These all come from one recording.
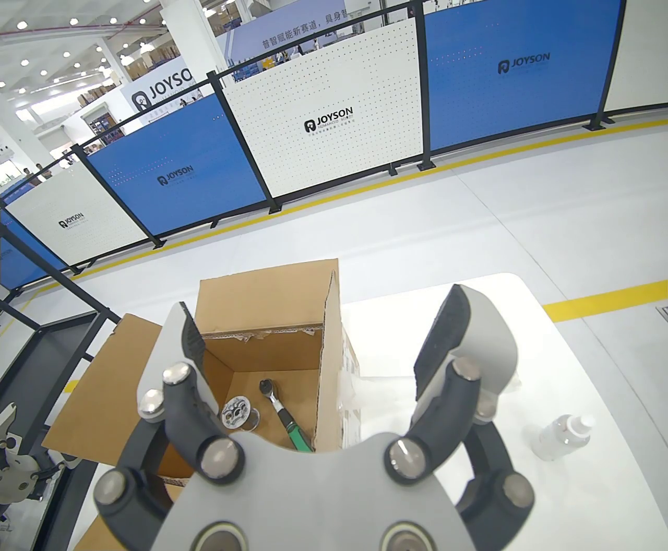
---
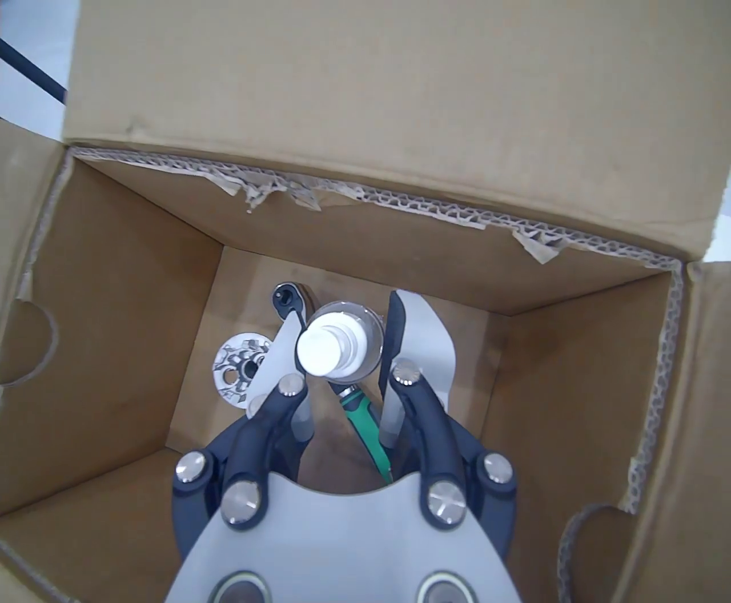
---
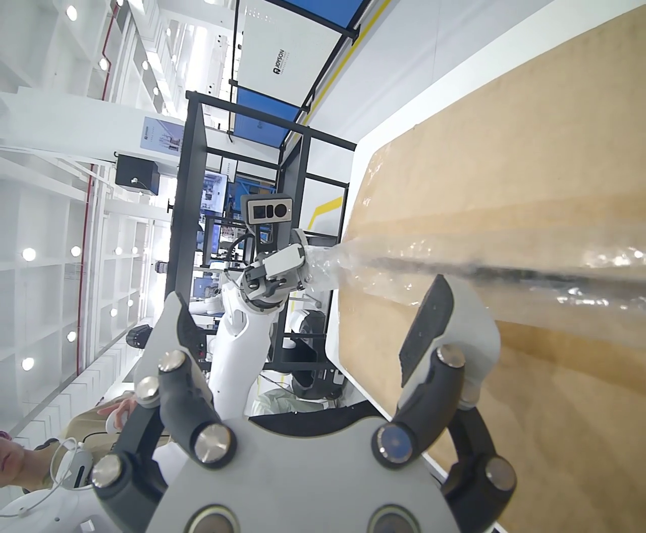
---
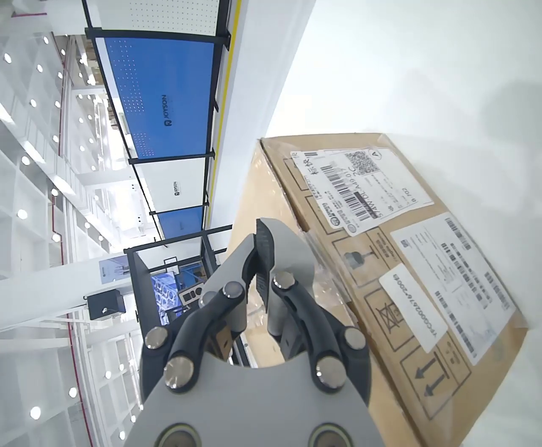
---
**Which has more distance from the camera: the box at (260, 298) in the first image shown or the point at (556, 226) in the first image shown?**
The point at (556, 226) in the first image shown.

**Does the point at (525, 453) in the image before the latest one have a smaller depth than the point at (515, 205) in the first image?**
Yep.

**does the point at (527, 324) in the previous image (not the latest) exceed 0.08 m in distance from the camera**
Yep.

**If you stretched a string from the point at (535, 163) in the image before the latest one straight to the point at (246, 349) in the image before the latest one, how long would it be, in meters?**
Approx. 0.41 m.

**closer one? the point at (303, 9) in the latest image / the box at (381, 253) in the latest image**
The box at (381, 253) in the latest image.

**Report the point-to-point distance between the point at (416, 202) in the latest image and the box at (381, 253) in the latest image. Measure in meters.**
Approx. 0.08 m.

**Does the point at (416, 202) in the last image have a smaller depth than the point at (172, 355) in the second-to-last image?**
Nope.

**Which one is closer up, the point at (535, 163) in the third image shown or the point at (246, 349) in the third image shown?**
The point at (535, 163) in the third image shown.

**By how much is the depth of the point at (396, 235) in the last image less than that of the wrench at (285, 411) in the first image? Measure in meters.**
0.31 m.

